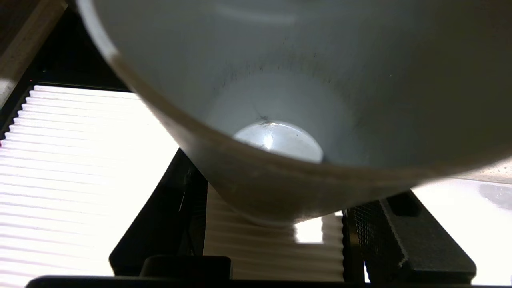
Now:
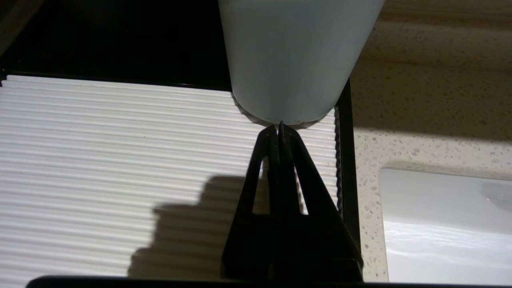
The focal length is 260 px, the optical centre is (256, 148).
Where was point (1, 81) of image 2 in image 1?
[30, 91]
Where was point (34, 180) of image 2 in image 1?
[65, 186]
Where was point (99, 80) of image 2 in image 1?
[119, 90]
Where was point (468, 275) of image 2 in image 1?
hidden
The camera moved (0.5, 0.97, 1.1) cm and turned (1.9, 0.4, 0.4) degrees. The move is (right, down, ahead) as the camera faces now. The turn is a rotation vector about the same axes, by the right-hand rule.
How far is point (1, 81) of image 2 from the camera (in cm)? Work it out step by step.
In image 1: (30, 91)
Lens distortion: small
With the camera's turn undone = (30, 91) rotated by (-1.9, -0.4, -0.4) degrees = (28, 101)
Disparity in x = 28 - 1 = 27 px
Pixels from centre = 28 - 256 = -228 px
Depth = (focal length · move right - pixels from centre · move ahead) / disparity = (260 · 0.5 - (-228) · 1.1) / 27 = (130 - (-250.8)) / 27 = 380.8 / 27 = 14.1 cm
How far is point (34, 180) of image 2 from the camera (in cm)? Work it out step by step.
In image 1: (65, 186)
Lens distortion: small
With the camera's turn undone = (65, 186) rotated by (-1.9, -0.4, -0.4) degrees = (61, 196)
Disparity in x = 61 - 34 = 27 px
Pixels from centre = 61 - 256 = -195 px
Depth = (focal length · move right - pixels from centre · move ahead) / disparity = (260 · 0.5 - (-195) · 1.1) / 27 = (130 - (-214.5)) / 27 = 344.5 / 27 = 12.8 cm
